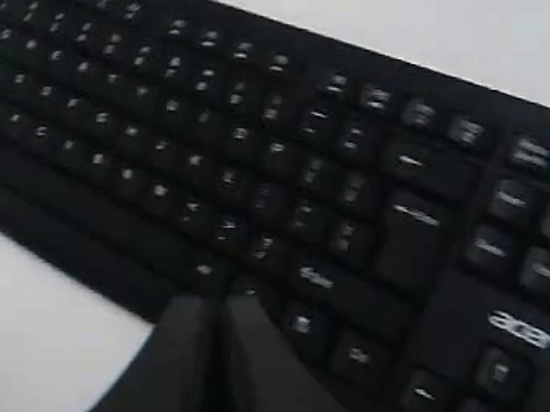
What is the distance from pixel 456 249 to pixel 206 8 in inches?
6.31

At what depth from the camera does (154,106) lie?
14.10 inches

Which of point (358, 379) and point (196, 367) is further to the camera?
point (358, 379)

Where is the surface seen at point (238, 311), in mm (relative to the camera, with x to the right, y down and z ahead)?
(-5, 15, 111)

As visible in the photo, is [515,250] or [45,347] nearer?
[515,250]

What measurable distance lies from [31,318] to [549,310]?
22.7 centimetres

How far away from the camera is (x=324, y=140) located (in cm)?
32.4

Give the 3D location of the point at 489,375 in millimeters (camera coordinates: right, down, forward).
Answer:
(75, 59, 289)

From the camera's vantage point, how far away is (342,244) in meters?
0.312

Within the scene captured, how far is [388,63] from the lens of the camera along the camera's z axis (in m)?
0.329

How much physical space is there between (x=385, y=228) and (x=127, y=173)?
12.0 centimetres

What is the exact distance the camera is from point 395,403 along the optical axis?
29.5cm

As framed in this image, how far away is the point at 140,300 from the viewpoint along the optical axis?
0.341 metres

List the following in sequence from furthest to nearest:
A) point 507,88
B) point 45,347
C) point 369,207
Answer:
point 45,347, point 507,88, point 369,207

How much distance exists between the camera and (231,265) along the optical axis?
326mm

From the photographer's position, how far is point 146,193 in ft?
1.139

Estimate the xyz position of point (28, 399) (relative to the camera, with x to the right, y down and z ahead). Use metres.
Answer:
(-0.113, 0.089, 0.360)

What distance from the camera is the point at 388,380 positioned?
297mm

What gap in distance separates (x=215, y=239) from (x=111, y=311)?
6.7cm

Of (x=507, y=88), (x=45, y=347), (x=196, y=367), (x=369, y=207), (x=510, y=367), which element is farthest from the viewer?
(x=45, y=347)

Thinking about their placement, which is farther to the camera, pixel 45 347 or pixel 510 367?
pixel 45 347

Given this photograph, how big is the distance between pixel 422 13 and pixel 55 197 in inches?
7.39

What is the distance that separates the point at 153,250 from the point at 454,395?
0.441 feet
